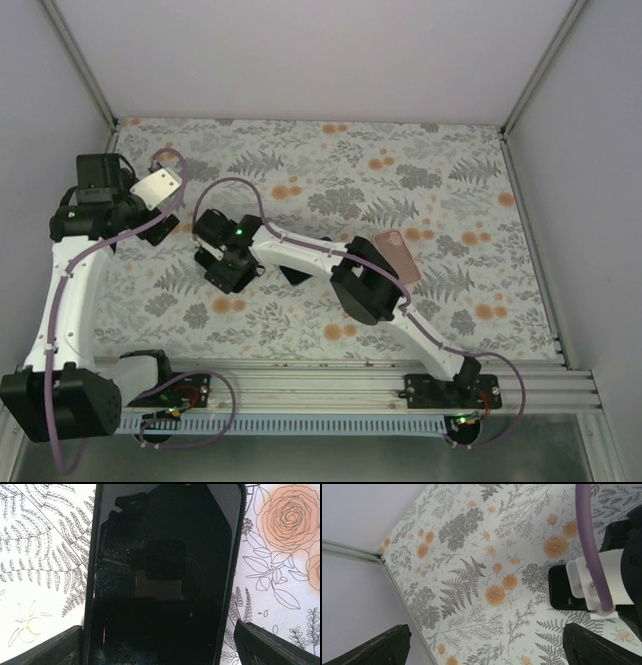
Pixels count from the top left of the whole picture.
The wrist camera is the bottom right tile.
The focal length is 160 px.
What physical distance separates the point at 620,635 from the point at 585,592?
0.149 metres

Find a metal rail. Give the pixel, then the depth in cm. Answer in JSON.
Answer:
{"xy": [408, 609], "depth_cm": 43.7}

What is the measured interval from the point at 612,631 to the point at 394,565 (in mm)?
523

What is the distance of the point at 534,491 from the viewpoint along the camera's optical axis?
12.96 inches

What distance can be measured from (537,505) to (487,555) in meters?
0.141

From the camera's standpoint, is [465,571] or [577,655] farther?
[465,571]

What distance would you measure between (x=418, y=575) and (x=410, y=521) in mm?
171

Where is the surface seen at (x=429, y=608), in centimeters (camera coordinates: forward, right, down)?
(39.6, -12.8, 8.3)

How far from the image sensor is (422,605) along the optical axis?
0.407 m

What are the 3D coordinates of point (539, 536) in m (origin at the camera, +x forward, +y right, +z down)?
(0.313, 0.108, -0.073)

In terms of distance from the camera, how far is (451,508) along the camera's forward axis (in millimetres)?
417

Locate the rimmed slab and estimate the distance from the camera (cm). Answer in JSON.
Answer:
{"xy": [561, 593], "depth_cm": 26.8}

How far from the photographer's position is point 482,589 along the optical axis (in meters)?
0.345

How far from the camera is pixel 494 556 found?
1.133ft

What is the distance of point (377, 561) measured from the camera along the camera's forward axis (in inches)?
20.95

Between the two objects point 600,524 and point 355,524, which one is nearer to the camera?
point 600,524

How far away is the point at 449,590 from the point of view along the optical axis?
380 millimetres

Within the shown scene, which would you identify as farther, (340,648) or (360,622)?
(360,622)

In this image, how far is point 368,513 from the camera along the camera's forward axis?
0.436 m
